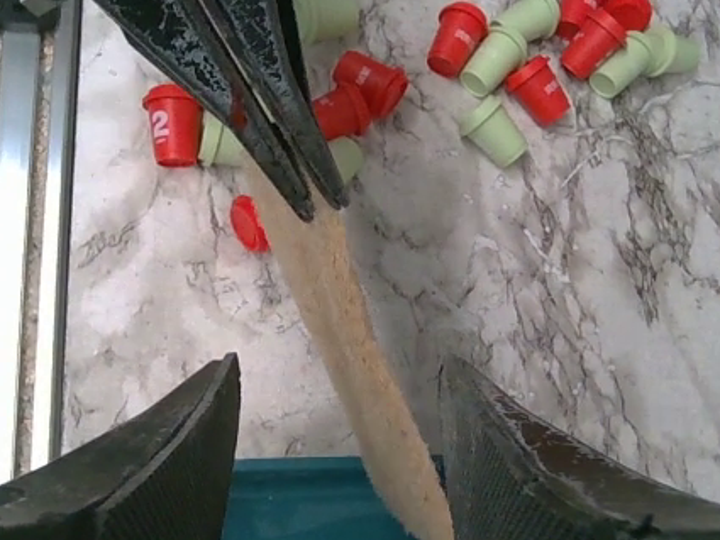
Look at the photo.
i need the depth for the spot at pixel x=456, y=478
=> ~12.4 cm
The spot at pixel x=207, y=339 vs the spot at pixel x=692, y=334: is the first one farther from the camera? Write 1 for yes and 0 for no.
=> 0
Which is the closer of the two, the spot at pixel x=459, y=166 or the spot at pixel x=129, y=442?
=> the spot at pixel x=129, y=442
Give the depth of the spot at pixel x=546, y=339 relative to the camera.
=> ~44.2 cm
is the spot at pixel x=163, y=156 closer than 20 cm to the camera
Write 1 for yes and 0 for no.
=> 0
